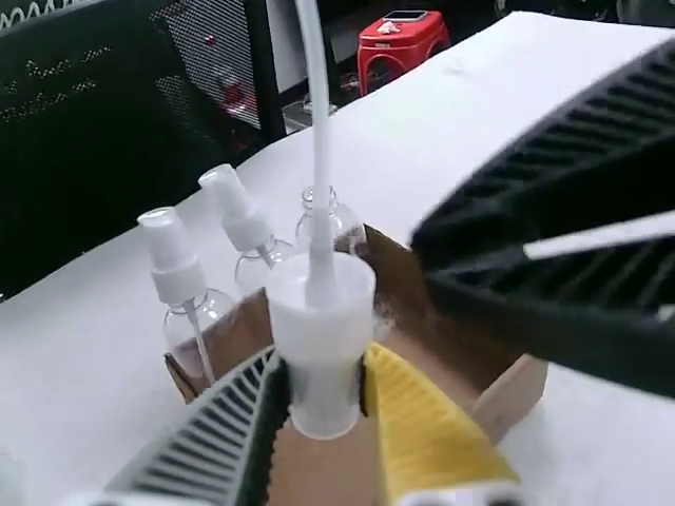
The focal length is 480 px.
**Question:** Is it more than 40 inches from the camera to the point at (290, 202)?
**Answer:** no

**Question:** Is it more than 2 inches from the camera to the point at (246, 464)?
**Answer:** yes

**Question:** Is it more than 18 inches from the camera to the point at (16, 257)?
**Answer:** yes

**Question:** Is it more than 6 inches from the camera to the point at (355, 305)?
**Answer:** no

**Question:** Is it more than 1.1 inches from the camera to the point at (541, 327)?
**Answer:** yes

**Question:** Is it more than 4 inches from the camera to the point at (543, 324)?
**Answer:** no

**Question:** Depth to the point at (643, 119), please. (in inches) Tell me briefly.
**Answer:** The point at (643, 119) sits about 3.1 inches away.

